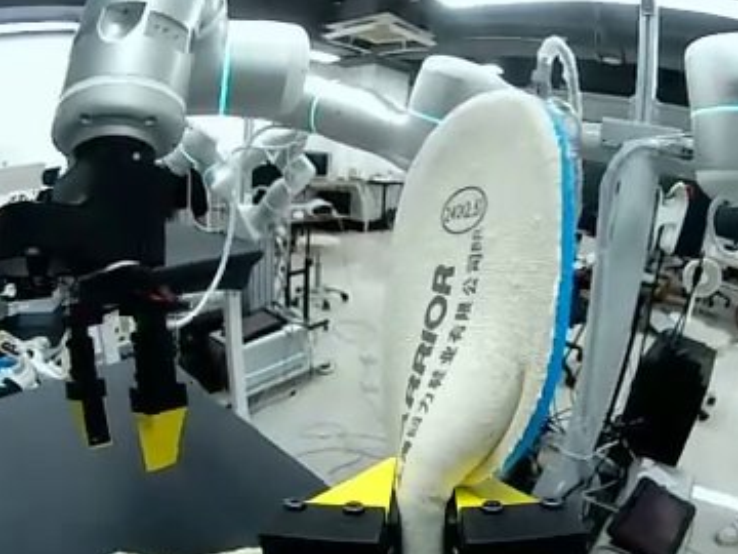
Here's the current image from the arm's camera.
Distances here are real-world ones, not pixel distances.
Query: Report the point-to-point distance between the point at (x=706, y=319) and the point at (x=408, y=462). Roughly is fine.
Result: 4.6 m.
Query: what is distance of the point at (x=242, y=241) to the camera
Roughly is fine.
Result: 1.7 m.
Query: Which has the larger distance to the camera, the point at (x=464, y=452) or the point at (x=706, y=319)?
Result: The point at (x=706, y=319).
